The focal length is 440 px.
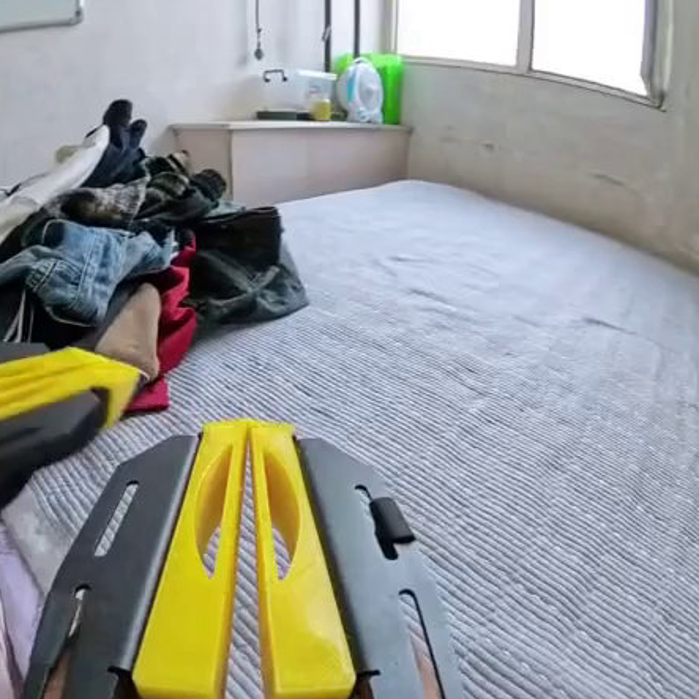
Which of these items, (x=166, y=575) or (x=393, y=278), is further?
(x=393, y=278)

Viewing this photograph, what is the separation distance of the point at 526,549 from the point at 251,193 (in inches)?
48.40

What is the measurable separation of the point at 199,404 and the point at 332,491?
354 mm

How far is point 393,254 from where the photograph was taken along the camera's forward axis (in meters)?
0.92

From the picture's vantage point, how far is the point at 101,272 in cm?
36.5

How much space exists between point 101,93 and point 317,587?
1395 mm

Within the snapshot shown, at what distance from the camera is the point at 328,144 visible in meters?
1.49

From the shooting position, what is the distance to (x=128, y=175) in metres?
0.52

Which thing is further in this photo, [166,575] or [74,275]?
[74,275]

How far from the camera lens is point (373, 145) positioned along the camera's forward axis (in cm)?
169.8

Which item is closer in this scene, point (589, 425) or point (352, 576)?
point (352, 576)

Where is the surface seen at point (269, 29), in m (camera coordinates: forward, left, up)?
(1.383, 0.223, 1.175)

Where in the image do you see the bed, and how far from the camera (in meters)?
(594, 403), 0.529 meters

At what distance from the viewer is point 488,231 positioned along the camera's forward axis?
1.23 metres

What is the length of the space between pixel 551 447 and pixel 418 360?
0.19 m

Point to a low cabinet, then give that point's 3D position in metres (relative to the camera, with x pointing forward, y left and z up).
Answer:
(294, 158), at (1.378, 0.157, 0.623)

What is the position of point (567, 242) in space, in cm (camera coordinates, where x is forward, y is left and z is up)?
(129.2, -67.4, 33.5)

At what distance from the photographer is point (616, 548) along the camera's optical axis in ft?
1.07

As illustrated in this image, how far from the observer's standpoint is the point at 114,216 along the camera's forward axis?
43.0 cm
